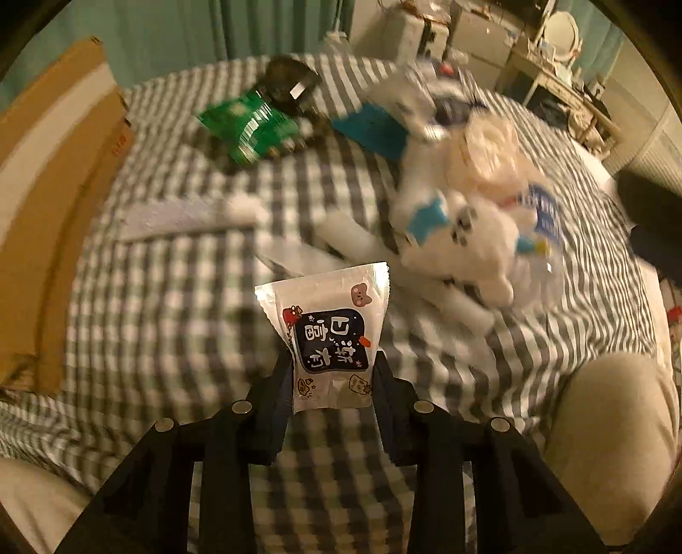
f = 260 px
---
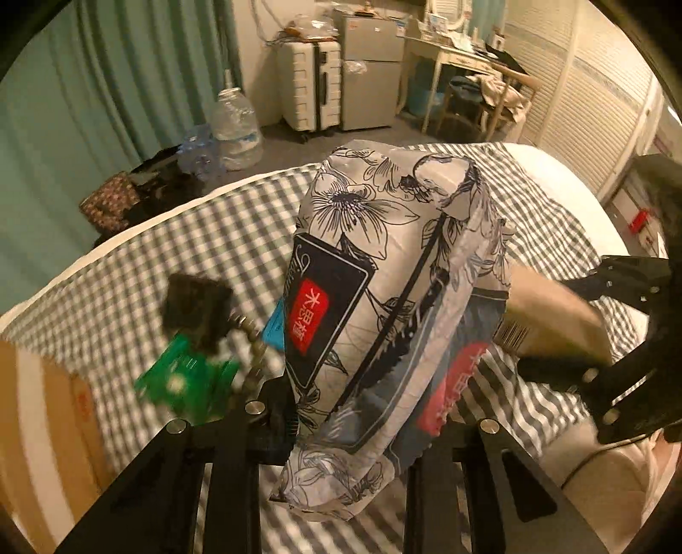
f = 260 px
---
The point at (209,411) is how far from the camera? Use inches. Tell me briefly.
The point at (209,411) sits about 6.7in away.
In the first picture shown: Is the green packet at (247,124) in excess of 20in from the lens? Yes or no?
No.
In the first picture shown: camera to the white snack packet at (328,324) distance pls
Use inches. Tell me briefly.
The white snack packet at (328,324) sits about 4.3in away.
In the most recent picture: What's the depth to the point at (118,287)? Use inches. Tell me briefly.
Close to 8.8in.
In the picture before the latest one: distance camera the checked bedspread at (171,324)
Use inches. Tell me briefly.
Estimated at 5.2in.
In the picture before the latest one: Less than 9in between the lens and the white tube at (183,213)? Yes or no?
Yes.
